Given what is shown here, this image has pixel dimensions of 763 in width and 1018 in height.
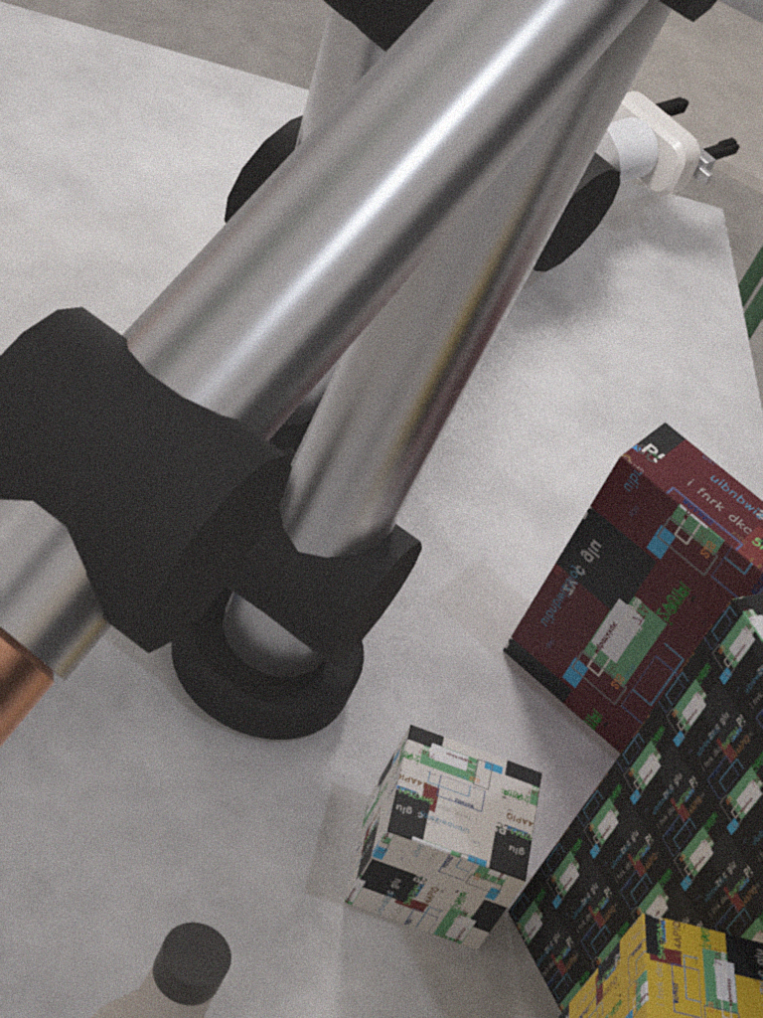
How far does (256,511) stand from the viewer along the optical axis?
732 mm

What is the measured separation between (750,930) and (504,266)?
14.11 inches

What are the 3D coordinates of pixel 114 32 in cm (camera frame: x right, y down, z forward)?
(-44.6, -79.7, 323.4)

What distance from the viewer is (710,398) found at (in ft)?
5.186

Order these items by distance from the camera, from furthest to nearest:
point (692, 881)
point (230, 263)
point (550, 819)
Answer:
point (550, 819)
point (692, 881)
point (230, 263)

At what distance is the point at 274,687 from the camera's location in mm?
1181

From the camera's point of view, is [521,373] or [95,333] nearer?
[95,333]

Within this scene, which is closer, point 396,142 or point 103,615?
point 103,615

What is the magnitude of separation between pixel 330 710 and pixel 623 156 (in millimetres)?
609

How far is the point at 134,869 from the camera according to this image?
110.4 cm

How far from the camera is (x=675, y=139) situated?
5.260 ft

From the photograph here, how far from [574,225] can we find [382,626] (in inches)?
16.24

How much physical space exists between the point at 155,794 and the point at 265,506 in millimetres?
447

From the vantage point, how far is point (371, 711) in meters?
1.240

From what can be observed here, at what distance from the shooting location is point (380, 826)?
1111 millimetres

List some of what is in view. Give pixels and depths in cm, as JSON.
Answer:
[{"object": "box", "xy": [445, 838], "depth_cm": 109.1}]

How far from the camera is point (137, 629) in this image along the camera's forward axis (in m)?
0.697

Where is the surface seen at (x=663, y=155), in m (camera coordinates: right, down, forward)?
(0.235, -0.294, 1.612)
